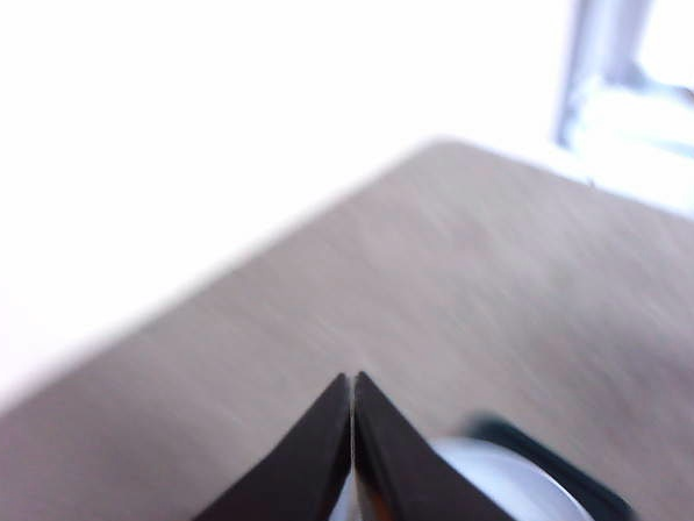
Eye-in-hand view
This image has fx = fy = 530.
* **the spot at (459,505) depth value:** 7.1 centimetres
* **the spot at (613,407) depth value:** 56.8 centimetres
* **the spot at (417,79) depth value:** 95.9 centimetres
